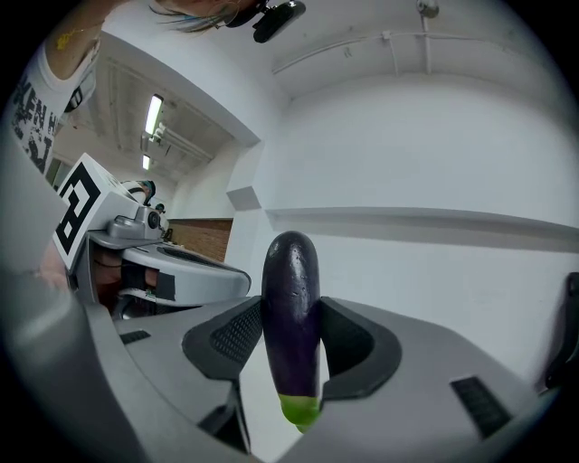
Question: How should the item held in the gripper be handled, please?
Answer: Please hold it gently but firmly, so that its smooth skin isn't bruised and it doesn't slip.

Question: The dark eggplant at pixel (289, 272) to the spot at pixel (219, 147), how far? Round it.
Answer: Straight line: 393 cm.

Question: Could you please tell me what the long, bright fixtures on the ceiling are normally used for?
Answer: Lighting the room.

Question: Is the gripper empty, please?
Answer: No, it's holding something.

